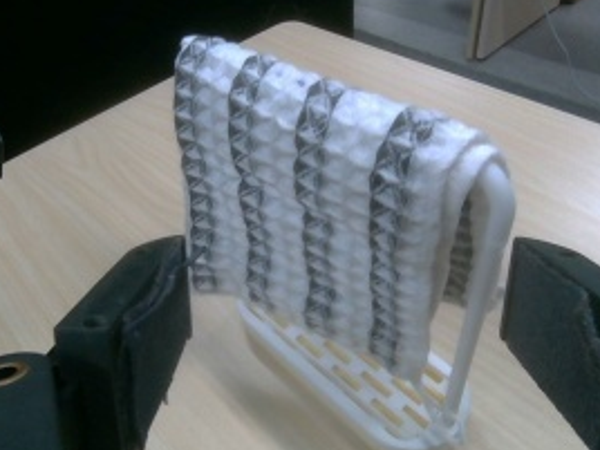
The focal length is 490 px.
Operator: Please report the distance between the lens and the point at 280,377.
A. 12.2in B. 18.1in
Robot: A. 12.2in
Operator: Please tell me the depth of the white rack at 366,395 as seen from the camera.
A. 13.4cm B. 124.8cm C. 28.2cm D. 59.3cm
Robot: C. 28.2cm
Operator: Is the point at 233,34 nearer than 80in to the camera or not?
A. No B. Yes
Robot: B. Yes
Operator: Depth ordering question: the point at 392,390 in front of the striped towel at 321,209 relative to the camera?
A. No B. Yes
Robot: A. No
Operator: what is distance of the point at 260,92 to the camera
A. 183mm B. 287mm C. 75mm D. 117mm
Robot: A. 183mm
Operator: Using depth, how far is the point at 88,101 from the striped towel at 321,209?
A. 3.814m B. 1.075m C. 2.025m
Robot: B. 1.075m
